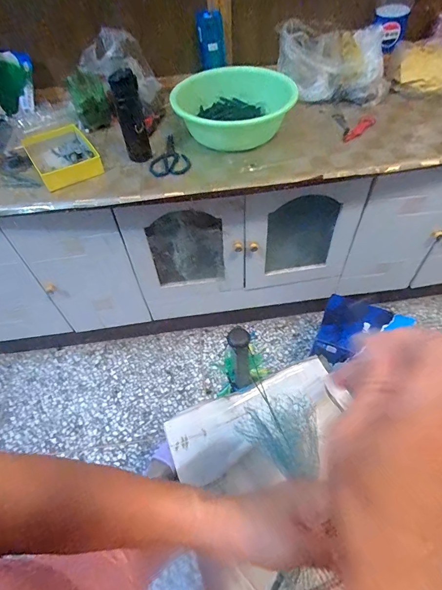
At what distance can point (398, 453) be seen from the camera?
0.477 ft

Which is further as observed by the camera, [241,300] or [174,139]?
[241,300]

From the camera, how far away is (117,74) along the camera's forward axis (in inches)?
32.13

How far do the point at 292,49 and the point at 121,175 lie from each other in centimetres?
63.4

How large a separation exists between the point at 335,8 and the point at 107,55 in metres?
0.762

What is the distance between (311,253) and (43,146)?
86.0 centimetres

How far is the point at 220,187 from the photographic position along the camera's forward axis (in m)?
0.856

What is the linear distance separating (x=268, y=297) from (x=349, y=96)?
2.262ft

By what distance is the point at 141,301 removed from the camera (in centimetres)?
124.8

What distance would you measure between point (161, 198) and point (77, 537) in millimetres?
722

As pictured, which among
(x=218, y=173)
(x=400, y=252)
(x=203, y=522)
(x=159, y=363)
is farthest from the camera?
(x=159, y=363)

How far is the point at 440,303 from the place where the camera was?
140.0cm

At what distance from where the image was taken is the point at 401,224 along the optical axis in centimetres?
108.3

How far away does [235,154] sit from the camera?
0.937m

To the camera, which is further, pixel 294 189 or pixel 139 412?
pixel 139 412

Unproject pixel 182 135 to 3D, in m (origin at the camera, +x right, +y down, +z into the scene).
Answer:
(-0.111, -0.464, 1.007)

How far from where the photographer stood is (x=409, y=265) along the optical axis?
124.1cm

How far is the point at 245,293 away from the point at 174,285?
0.262m

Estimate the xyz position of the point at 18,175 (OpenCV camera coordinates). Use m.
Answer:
(-0.513, -0.302, 0.877)

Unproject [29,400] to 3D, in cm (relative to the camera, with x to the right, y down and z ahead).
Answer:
(-70.3, 38.6, 127.2)

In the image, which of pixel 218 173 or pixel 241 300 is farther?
pixel 241 300

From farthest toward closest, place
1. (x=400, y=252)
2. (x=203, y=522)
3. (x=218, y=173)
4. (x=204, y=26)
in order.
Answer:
1. (x=400, y=252)
2. (x=204, y=26)
3. (x=218, y=173)
4. (x=203, y=522)

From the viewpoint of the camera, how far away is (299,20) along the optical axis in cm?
115.0
